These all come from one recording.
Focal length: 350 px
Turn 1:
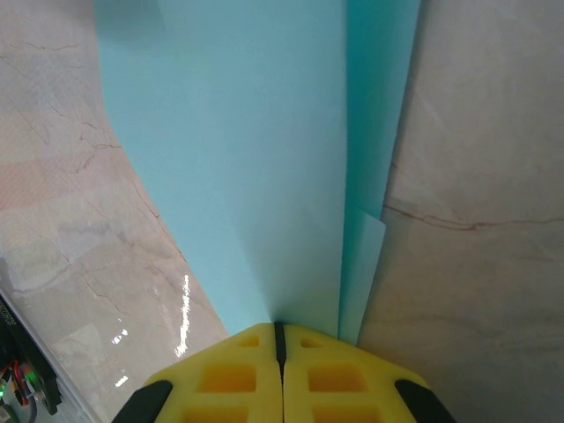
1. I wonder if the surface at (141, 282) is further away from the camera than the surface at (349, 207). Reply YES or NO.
YES
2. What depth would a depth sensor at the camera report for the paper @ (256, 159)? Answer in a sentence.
The range from the camera to the paper @ (256, 159) is 7.7 cm.
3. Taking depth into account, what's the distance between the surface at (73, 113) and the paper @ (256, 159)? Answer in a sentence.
Going straight from the surface at (73, 113) to the paper @ (256, 159) covers 9.4 cm.
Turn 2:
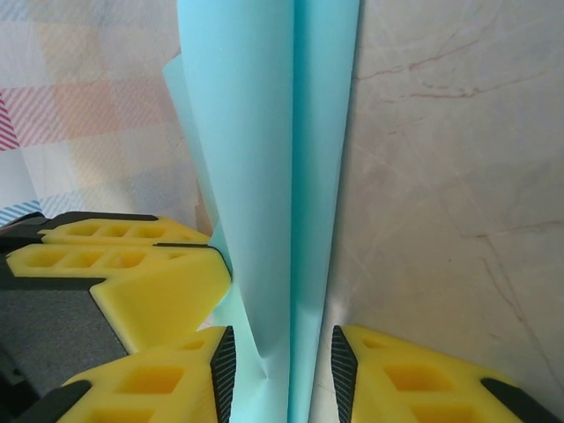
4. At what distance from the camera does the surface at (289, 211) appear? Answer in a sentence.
Measured from the camera, the surface at (289, 211) is 8.2 cm away.
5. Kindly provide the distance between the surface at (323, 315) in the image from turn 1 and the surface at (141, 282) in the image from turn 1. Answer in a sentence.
The distance from the surface at (323, 315) in the image from turn 1 to the surface at (141, 282) in the image from turn 1 is 8.9 cm.
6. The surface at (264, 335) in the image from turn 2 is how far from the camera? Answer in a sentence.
Along the camera's viewing axis, the surface at (264, 335) in the image from turn 2 is 9.7 cm out.
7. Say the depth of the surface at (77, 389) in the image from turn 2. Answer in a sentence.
The surface at (77, 389) in the image from turn 2 appears at a camera distance of 6.0 cm.
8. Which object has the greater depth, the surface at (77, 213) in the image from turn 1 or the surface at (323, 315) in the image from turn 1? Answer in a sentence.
Of the surface at (77, 213) in the image from turn 1 and the surface at (323, 315) in the image from turn 1, the one with the larger depth is the surface at (77, 213) in the image from turn 1.
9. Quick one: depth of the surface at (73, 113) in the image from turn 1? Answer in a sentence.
The image puts the surface at (73, 113) in the image from turn 1 at a depth of 13.1 cm.
